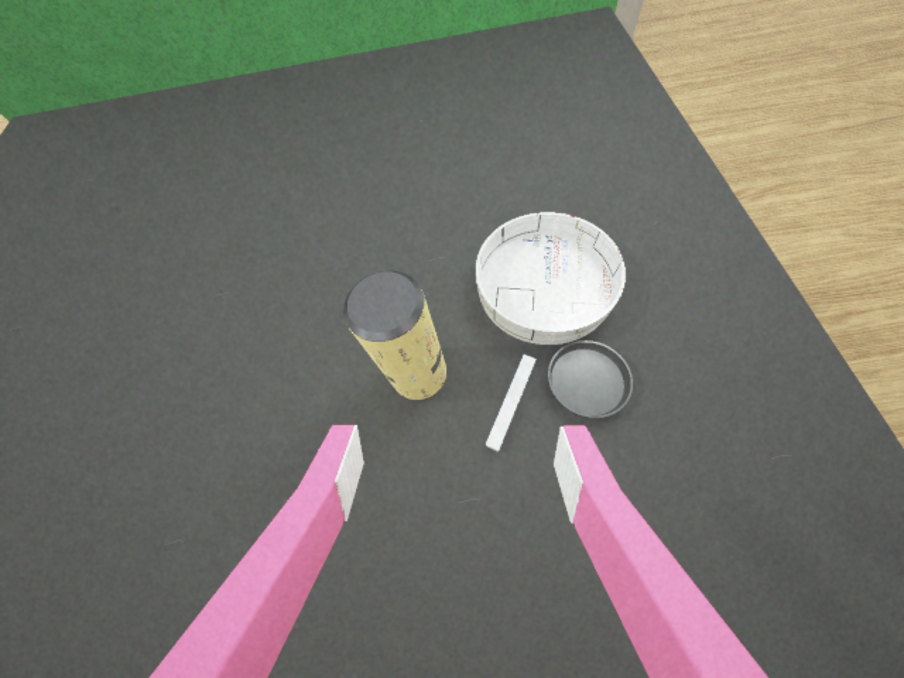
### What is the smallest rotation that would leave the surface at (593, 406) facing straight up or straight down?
Roughly 0°.

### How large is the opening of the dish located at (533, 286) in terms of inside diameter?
Roughly 13.6 cm.

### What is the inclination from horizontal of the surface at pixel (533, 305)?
Roughly 0°.

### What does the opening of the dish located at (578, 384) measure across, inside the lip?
Roughly 6.8 cm.

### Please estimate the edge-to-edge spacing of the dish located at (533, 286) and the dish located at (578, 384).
Roughly 0.5 cm.

